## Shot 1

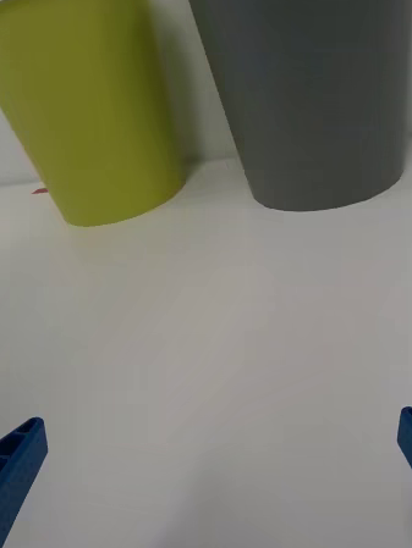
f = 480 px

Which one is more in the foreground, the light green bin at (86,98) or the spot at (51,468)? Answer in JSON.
{"value": "spot at (51,468)"}
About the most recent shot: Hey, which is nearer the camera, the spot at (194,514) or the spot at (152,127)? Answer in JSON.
{"value": "spot at (194,514)"}
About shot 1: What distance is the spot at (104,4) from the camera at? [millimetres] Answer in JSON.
{"value_mm": 441}
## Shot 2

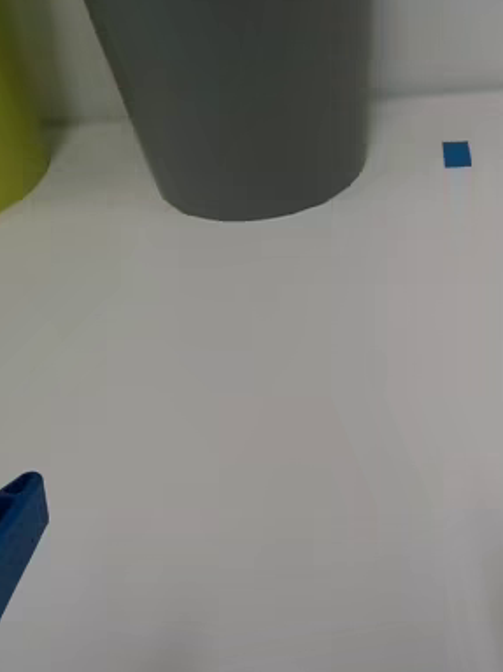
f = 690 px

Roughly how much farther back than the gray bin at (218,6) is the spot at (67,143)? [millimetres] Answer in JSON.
{"value_mm": 233}
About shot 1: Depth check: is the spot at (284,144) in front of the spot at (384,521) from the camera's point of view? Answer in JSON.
{"value": false}
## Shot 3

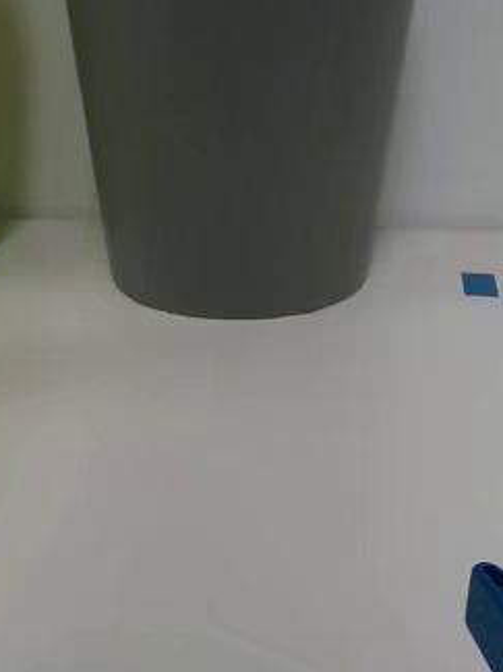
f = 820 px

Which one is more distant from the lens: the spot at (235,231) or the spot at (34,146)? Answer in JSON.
{"value": "spot at (34,146)"}
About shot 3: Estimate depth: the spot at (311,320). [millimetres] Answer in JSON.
{"value_mm": 451}
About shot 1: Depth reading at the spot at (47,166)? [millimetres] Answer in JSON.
{"value_mm": 529}
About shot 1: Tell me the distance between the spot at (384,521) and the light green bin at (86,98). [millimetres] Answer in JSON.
{"value_mm": 437}
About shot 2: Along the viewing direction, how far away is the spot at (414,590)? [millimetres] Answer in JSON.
{"value_mm": 259}
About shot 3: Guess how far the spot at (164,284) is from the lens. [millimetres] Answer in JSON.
{"value_mm": 451}
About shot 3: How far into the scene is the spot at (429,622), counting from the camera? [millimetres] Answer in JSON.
{"value_mm": 248}
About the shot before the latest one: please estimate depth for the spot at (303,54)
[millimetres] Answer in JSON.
{"value_mm": 387}
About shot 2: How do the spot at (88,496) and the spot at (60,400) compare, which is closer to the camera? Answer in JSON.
{"value": "spot at (88,496)"}
